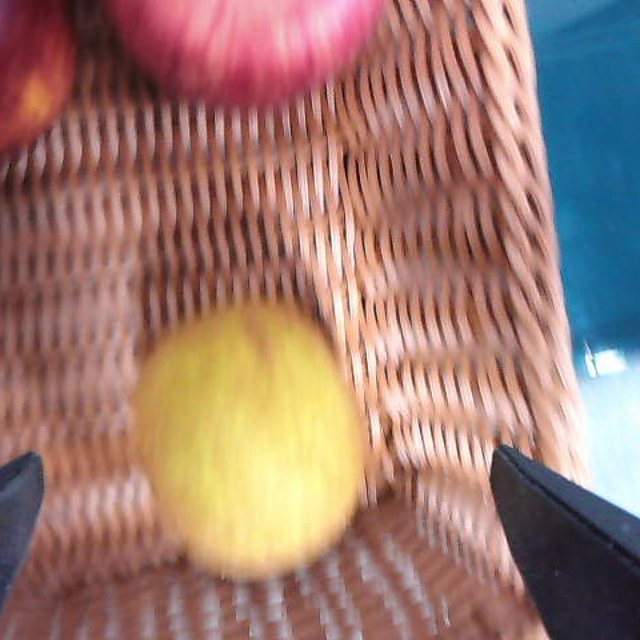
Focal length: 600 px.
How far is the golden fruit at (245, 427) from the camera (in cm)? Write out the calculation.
Physical size ≈ 6.9 cm
Edges: (200, 319), (303, 564)
Size in pixels = √((303 - 200)² + (564 - 319)²) = 266 px
Depth = focal length × physical size / size in pixels = 600 × 6.9 / 266 = 15.6 cm
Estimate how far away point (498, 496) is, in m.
0.12
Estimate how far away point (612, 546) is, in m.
0.08
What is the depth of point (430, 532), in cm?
18.8
